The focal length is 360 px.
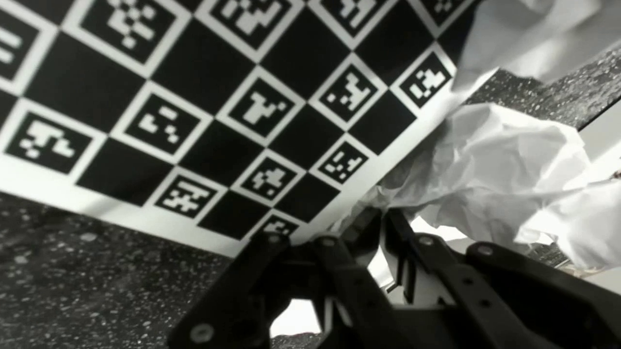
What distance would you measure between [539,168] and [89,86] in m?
0.155

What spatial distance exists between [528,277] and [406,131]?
0.066 m

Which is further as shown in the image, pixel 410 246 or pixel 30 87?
pixel 410 246

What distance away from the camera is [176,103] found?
104mm

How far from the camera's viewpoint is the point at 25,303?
14.7cm

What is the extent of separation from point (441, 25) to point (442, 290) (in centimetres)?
8.2

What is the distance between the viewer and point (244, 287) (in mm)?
101

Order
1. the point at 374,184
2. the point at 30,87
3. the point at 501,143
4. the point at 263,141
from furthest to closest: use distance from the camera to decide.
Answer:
the point at 374,184, the point at 501,143, the point at 263,141, the point at 30,87

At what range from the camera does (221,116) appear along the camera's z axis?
0.364 feet

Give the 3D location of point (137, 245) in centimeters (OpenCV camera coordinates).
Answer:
(-7.2, 2.9, 14.6)

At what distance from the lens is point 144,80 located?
96mm

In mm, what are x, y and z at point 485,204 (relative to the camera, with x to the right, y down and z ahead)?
(71, 11, 145)

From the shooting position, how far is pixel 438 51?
0.121 m

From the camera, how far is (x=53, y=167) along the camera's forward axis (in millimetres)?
106

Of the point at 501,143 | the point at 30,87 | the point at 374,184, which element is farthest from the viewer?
the point at 374,184

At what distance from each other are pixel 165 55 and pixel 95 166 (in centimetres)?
4.4

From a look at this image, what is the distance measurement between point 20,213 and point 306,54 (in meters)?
0.108

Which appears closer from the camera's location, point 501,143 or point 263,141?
point 263,141

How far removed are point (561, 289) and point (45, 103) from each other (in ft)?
0.486

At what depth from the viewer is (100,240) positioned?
0.138m

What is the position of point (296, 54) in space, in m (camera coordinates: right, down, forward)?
(-0.004, -0.036, 0.105)

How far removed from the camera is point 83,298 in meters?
0.156
